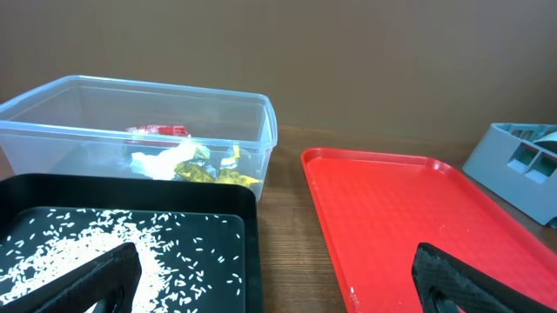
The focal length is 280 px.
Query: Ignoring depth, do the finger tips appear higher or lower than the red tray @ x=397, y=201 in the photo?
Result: Lower.
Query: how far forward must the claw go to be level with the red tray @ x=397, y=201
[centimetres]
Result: 28.9
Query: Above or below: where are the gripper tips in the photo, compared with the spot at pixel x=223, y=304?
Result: Above.
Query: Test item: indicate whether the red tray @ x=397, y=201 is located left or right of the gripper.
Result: right
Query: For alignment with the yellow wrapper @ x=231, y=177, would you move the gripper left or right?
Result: left
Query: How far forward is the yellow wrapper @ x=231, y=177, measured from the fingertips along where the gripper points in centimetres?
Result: 22.7
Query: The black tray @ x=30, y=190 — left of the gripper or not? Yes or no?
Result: Yes.
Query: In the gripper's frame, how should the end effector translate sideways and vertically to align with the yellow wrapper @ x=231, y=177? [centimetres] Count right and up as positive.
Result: [-5.8, -10.1]
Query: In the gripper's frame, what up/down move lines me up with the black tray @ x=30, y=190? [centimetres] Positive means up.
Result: -9.5
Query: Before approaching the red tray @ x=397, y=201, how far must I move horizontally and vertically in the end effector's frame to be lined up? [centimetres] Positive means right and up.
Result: [18.1, -17.9]
